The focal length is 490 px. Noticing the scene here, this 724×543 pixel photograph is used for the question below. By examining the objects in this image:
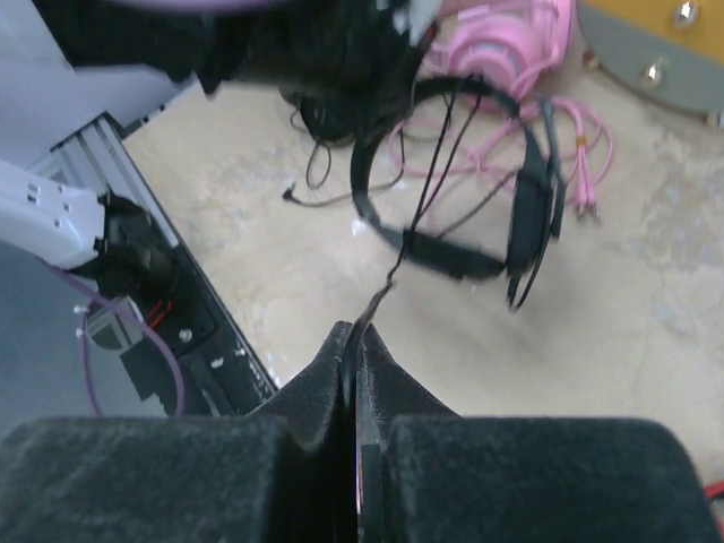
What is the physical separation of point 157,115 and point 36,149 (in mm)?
183

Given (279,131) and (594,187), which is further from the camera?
(279,131)

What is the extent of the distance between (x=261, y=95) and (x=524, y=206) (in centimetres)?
44.0

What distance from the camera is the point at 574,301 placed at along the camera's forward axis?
0.503m

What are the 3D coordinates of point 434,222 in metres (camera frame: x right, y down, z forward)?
(0.083, -0.056, 0.563)

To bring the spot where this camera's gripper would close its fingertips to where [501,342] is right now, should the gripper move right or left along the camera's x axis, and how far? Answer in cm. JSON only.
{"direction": "right", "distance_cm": 14.5}

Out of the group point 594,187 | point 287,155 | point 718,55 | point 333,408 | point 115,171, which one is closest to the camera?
point 333,408

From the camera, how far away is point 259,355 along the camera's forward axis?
547mm

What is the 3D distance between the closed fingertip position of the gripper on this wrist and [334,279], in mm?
413

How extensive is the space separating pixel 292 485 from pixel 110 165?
744 millimetres

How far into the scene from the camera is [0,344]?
1.989ft

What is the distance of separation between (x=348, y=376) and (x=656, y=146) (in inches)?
22.70

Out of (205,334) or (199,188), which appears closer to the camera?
(205,334)

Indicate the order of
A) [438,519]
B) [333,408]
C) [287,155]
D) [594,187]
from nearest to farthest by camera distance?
[438,519], [333,408], [594,187], [287,155]

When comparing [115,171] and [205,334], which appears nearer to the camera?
[205,334]

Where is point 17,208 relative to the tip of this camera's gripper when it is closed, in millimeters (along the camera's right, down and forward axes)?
(-270, -67, 234)

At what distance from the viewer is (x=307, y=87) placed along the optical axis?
31.2 cm

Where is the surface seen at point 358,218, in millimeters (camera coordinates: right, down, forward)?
(-5, -62, 583)

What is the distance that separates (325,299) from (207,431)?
0.523 m

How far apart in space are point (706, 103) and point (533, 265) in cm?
29.9

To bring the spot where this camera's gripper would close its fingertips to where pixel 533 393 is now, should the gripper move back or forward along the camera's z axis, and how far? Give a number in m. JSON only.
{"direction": "forward", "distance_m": 0.331}

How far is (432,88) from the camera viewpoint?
41.6cm

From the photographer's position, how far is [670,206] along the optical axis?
518 millimetres

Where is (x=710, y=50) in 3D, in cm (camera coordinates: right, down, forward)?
(32.2, -20.4, 45.5)

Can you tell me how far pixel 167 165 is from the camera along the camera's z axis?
2.186ft

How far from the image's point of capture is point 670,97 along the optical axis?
0.526 meters

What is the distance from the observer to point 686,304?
482 millimetres
